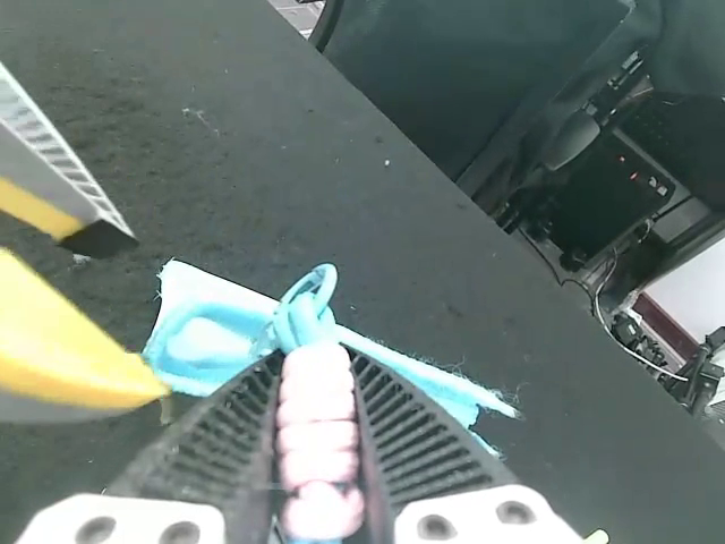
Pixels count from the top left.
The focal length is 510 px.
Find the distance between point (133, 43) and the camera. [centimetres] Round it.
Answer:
46
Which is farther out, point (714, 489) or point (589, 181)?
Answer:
point (589, 181)
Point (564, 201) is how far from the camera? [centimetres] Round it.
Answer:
151
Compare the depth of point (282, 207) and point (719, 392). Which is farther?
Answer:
point (719, 392)
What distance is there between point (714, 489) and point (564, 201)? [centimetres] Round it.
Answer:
121
